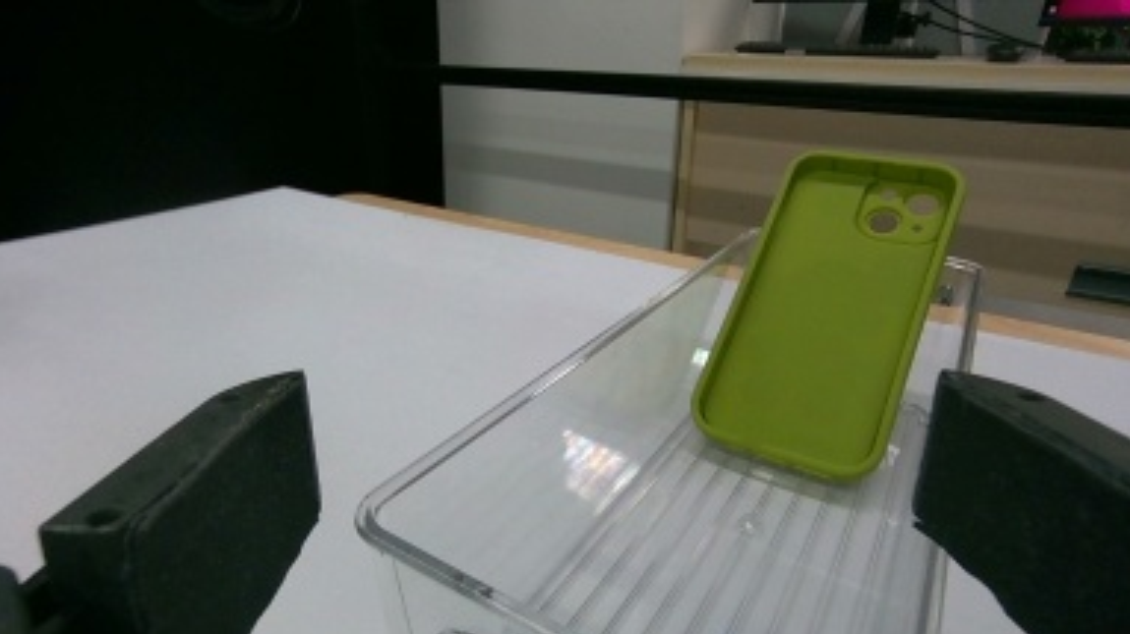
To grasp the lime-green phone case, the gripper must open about 7.4 centimetres.
